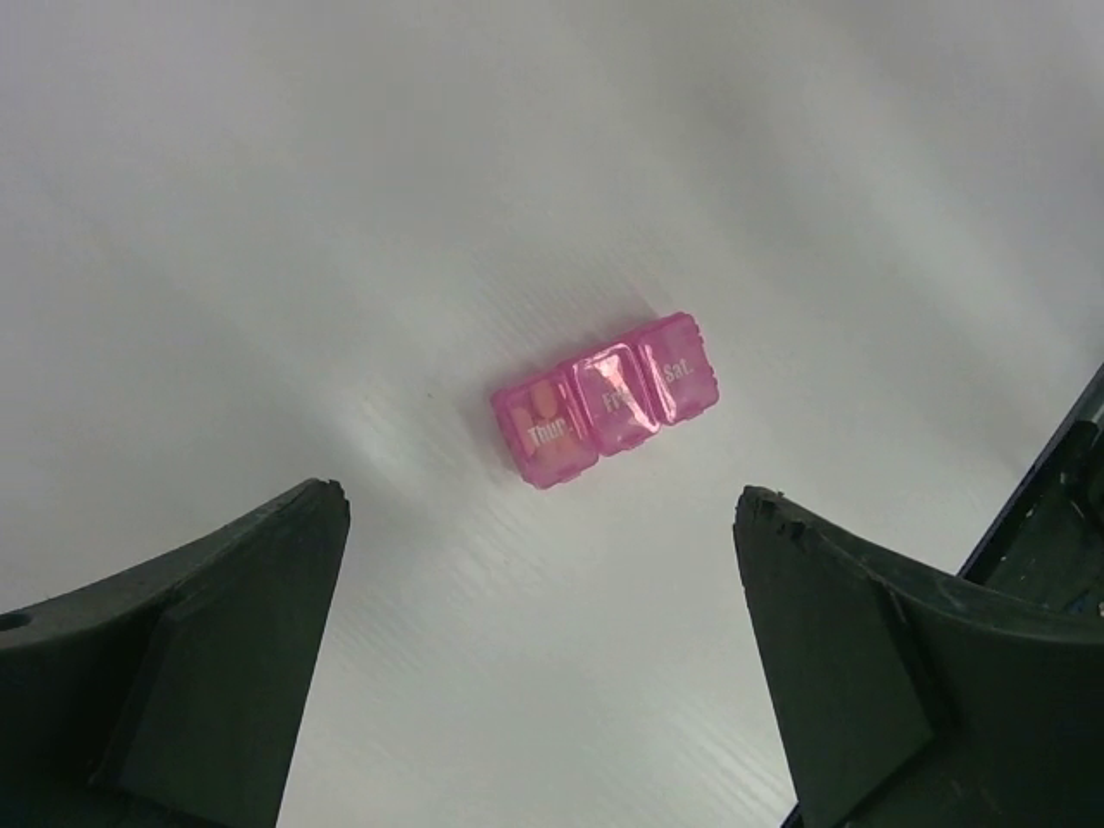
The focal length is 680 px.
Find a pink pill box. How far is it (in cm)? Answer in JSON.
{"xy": [604, 401], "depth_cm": 25.0}
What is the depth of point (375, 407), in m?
0.24
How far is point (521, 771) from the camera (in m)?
0.27
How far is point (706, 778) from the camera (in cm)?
29.8
